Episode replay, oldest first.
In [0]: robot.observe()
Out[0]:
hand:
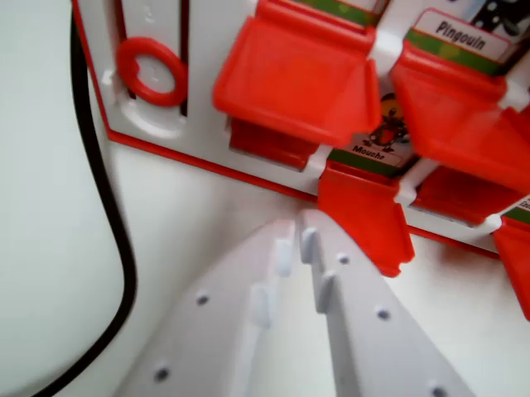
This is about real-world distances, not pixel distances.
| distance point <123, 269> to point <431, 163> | 11.5cm |
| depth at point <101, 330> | 11.7cm |
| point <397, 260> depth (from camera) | 7.3cm |
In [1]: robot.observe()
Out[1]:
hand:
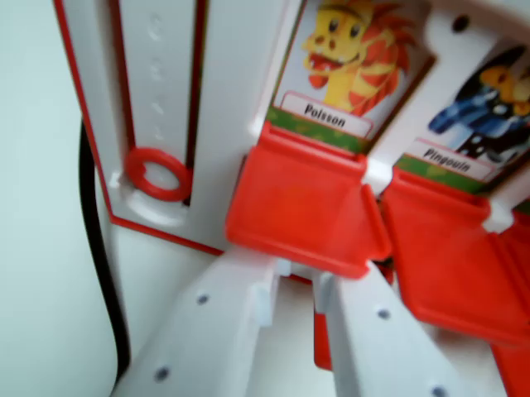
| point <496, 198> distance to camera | 6.7cm |
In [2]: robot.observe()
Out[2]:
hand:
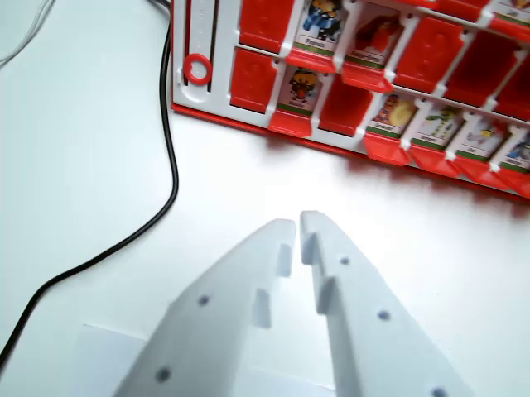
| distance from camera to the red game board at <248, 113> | 19.8cm |
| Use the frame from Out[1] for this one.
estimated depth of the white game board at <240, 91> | 5.6cm |
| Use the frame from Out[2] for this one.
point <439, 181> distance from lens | 21.4cm |
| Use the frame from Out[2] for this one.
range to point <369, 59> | 17.0cm |
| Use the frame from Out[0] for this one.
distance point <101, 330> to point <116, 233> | 4.3cm |
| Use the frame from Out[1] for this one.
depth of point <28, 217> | 10.9cm |
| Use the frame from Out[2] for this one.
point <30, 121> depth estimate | 20.8cm |
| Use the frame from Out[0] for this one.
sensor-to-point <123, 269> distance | 11.2cm |
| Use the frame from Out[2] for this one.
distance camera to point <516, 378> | 19.8cm |
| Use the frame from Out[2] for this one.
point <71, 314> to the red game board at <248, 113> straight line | 18.2cm |
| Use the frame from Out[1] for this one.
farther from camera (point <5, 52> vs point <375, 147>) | point <5, 52> |
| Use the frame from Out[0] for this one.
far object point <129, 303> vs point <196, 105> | point <129, 303> |
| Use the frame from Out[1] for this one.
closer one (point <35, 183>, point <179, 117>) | point <179, 117> |
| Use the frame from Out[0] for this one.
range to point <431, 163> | 8.5cm |
